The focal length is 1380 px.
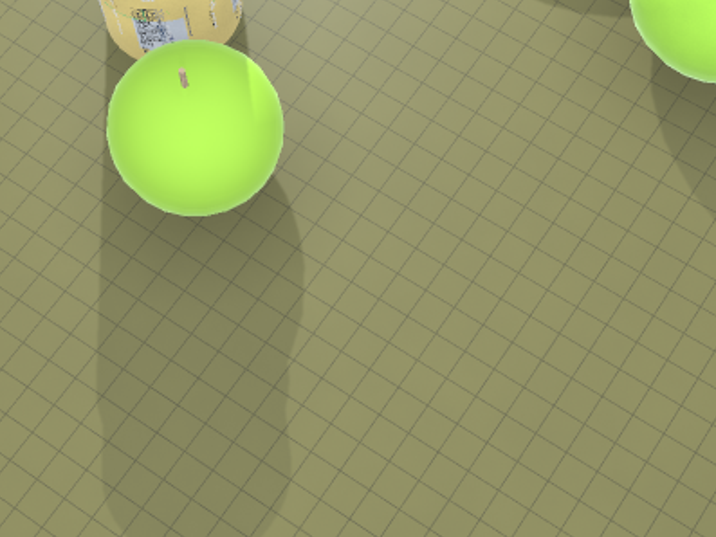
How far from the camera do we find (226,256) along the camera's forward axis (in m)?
0.561

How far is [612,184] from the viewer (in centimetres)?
57.2

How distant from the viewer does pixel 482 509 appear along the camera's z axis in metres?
0.516

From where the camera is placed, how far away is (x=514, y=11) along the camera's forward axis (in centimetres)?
60.8

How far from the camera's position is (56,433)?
531 millimetres

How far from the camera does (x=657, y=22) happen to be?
0.551 m
